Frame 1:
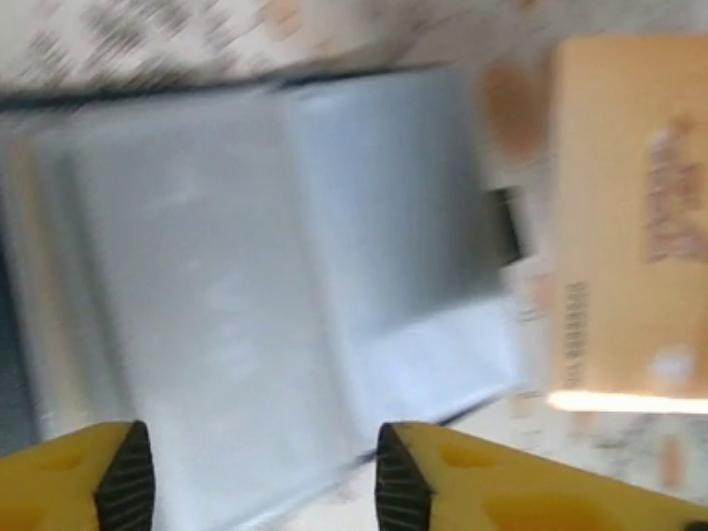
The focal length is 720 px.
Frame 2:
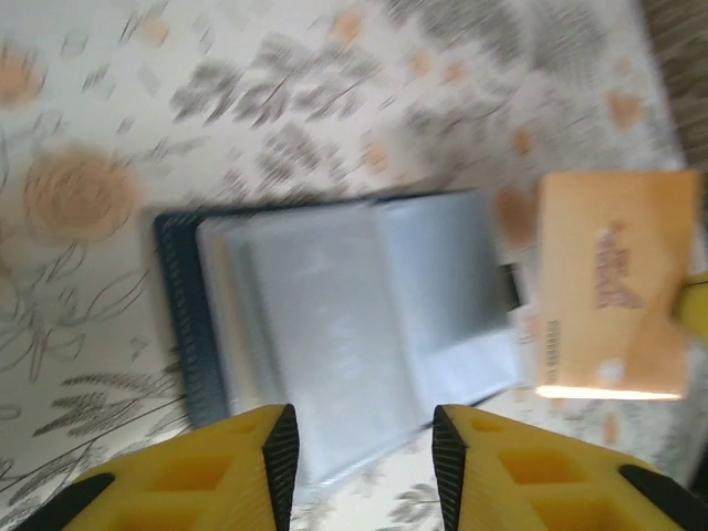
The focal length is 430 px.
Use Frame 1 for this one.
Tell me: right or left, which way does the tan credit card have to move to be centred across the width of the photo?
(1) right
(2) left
(2) left
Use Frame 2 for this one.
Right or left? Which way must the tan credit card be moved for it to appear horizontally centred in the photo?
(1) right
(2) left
(2) left
